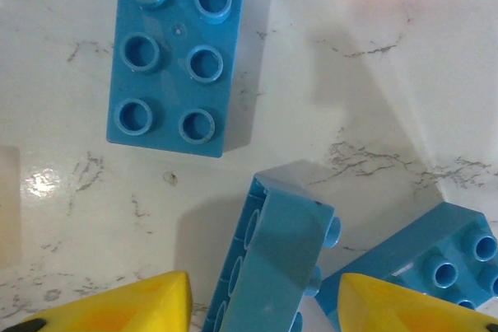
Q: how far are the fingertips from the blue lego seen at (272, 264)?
13 mm.
